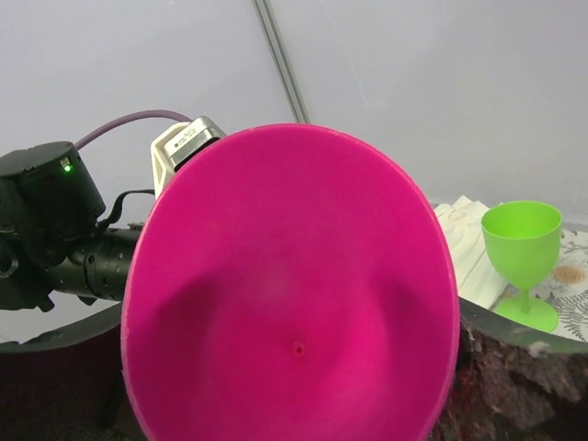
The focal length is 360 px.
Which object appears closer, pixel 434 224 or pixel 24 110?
pixel 434 224

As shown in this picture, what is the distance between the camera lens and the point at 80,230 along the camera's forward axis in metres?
0.252

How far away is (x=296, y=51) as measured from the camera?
88.6 cm

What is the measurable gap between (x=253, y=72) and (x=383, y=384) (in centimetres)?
91.8

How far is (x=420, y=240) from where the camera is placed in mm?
85

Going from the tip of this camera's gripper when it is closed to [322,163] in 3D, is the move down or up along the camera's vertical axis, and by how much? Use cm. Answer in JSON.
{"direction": "up", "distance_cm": 3.5}

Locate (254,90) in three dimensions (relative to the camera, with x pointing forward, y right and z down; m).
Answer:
(0.905, -0.109, -0.338)

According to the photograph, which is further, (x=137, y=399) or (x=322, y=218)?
(x=322, y=218)

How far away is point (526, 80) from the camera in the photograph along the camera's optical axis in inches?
22.20

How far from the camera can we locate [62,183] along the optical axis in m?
0.232

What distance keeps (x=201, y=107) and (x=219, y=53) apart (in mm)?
133

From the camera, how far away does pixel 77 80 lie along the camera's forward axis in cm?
67.2

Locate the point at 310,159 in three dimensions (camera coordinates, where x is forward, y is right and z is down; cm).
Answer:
(9.4, 0.4, -1.7)

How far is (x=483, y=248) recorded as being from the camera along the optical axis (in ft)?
1.874

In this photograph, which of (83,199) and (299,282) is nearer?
(299,282)

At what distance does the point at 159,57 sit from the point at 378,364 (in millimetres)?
829

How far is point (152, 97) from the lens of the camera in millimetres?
760

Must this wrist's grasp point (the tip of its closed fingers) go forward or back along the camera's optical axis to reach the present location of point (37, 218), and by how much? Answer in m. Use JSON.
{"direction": "forward", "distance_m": 0.085}

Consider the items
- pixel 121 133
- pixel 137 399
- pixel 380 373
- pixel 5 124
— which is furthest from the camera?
pixel 121 133

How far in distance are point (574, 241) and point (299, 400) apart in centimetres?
67.1

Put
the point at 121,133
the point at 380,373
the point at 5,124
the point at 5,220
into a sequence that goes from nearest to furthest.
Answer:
1. the point at 380,373
2. the point at 5,220
3. the point at 5,124
4. the point at 121,133

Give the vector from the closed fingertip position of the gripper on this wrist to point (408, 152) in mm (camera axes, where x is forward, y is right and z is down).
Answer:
(672, 255, -182)

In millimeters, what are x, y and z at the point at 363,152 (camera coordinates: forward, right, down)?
(89, 16, -18)

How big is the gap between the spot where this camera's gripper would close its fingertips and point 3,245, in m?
0.235

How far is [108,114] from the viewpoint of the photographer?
0.716 m

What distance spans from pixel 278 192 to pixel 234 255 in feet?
0.070

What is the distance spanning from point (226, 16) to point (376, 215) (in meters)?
0.895
